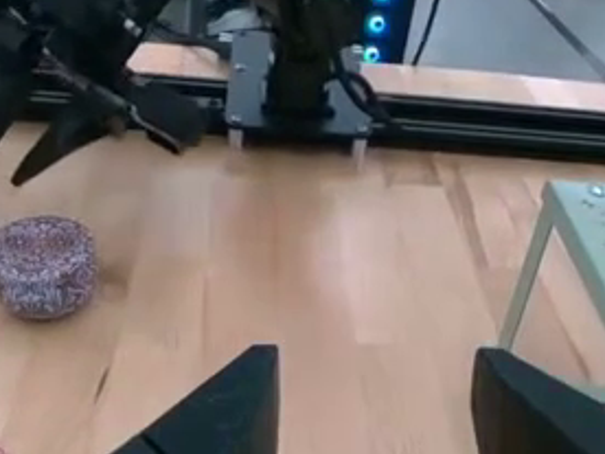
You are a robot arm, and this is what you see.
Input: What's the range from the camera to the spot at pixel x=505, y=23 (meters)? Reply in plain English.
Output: The distance from the camera to the spot at pixel x=505, y=23 comes out to 3.468 m.
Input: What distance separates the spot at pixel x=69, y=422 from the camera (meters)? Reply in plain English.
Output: Seen from the camera, the spot at pixel x=69, y=422 lies at a depth of 0.364 m.
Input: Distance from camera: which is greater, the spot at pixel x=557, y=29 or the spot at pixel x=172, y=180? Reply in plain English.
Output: Between the spot at pixel x=557, y=29 and the spot at pixel x=172, y=180, the object deeper in the scene is the spot at pixel x=557, y=29.
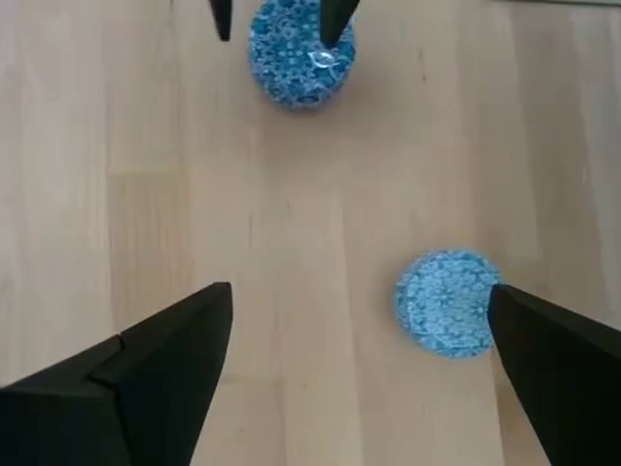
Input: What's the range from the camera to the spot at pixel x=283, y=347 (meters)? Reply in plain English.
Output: The distance from the camera to the spot at pixel x=283, y=347 comes out to 0.260 m.
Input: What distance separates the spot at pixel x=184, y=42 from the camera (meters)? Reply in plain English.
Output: Seen from the camera, the spot at pixel x=184, y=42 lies at a depth of 0.269 m.
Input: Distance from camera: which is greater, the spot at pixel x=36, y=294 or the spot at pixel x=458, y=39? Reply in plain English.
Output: Between the spot at pixel x=36, y=294 and the spot at pixel x=458, y=39, the object deeper in the scene is the spot at pixel x=458, y=39.
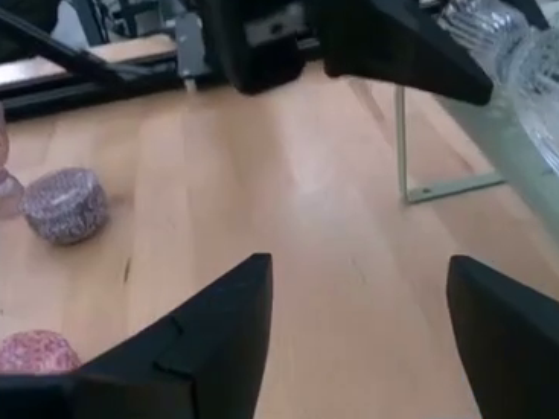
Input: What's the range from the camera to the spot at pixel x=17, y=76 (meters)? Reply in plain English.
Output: The distance from the camera to the spot at pixel x=17, y=76 comes out to 0.671 m.
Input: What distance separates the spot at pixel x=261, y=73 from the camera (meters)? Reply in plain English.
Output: Seen from the camera, the spot at pixel x=261, y=73 lies at a depth of 0.225 m.
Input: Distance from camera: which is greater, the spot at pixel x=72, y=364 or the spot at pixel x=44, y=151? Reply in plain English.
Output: Between the spot at pixel x=72, y=364 and the spot at pixel x=44, y=151, the object deeper in the scene is the spot at pixel x=44, y=151.
